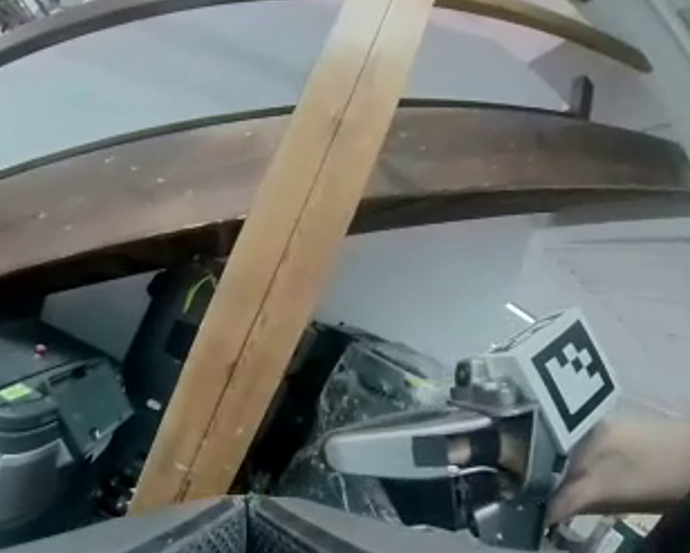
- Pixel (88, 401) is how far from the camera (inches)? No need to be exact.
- Around 23 in.
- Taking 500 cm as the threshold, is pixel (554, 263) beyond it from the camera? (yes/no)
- no
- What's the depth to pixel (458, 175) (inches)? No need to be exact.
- Maybe 33 in.
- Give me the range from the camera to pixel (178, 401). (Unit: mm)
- Somewhere near 462 mm.
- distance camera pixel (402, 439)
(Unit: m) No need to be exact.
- I'd estimate 0.19 m.
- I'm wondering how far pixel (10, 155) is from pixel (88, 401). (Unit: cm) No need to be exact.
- approx 206 cm
